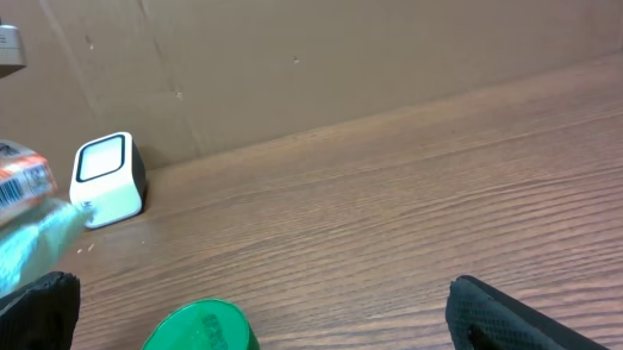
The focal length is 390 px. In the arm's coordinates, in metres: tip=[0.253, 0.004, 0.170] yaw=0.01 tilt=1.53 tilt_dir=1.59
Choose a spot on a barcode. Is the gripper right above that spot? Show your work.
Barcode: pixel (4, 194)
Where the gripper would land: below the picture
Gap right in the picture ≈ -0.161 m
Gap up in the picture ≈ 0.119 m
Picture right, in the arm's axes = (cos(yaw), sin(yaw)) = (cos(0.01), sin(0.01)) = (1.000, 0.010)
Picture up, in the arm's axes = (-sin(yaw), cos(yaw)) = (-0.010, 1.000)
Move = gap right × picture right + gap up × picture up = -0.161 × (1.000, 0.010) + 0.119 × (-0.010, 1.000) = (-0.162, 0.117) m
Goal = tip + move = (0.253, 0.004) + (-0.162, 0.117) = (0.091, 0.121) m
Length of the move = √((-0.162)² + 0.117²) = 0.200 m
Lined up (within 0.02 m)? 0.200 ≥ 0.02, so no
